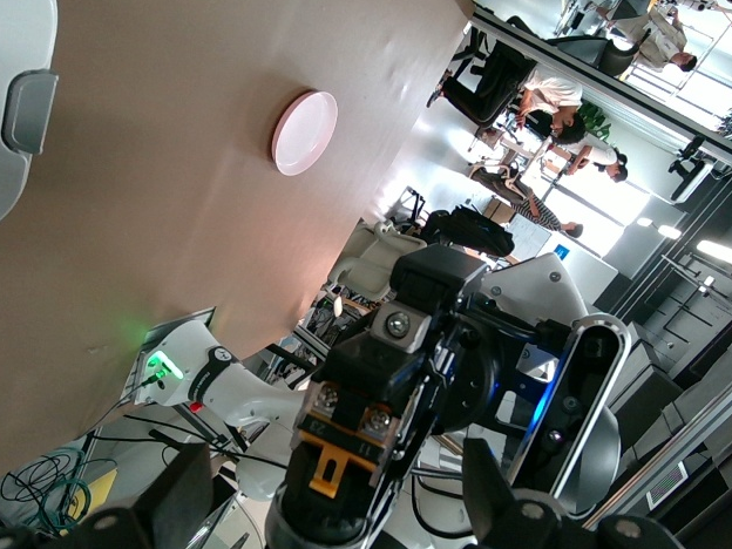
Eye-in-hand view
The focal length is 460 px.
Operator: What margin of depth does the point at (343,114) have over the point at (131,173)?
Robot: 40 cm
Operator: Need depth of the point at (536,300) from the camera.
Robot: 32 cm
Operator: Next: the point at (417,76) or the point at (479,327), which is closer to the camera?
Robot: the point at (479,327)
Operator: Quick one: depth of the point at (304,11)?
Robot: 74 cm
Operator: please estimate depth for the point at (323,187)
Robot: 118 cm
